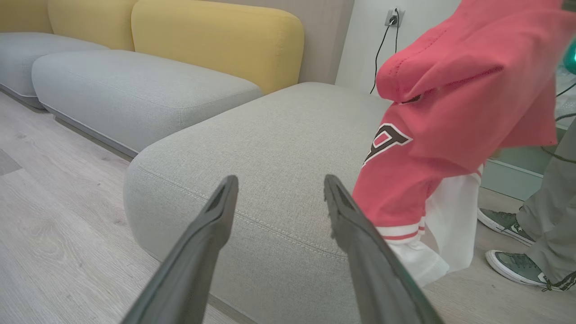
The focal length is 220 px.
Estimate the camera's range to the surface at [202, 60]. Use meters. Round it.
1.28 m

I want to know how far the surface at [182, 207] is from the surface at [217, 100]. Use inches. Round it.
21 in

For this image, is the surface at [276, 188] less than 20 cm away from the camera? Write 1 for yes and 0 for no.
0

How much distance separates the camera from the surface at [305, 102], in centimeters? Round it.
82 cm

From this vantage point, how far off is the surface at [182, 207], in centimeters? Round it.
39 cm

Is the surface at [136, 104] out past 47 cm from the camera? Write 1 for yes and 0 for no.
1

